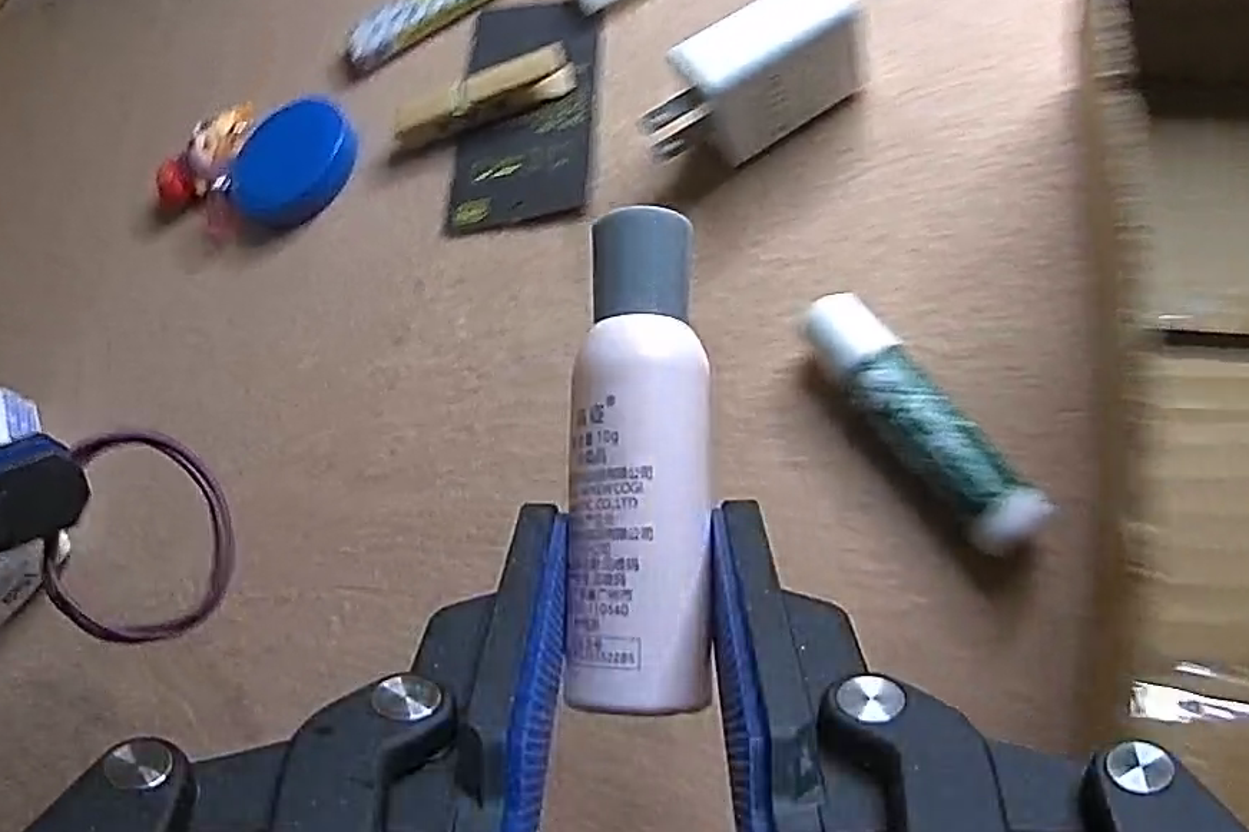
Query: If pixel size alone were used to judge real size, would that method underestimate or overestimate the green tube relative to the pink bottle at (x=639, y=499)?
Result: Underestimate.
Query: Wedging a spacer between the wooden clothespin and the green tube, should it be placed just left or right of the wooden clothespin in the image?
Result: Right.
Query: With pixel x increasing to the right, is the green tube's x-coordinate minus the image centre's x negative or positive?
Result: Positive.
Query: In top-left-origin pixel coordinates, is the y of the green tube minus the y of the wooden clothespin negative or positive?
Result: Positive.
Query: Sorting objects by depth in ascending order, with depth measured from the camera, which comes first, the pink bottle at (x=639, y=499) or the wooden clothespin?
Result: The pink bottle.
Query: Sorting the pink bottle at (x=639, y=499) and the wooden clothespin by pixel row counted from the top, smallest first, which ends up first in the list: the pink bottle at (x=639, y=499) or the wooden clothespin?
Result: The wooden clothespin.
